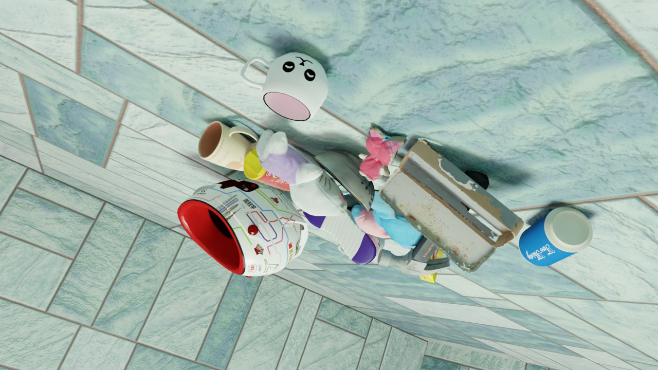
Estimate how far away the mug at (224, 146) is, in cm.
99.3
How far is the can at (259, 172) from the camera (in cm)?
100.7
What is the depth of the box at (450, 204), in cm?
79.2
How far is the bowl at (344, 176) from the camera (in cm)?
89.4
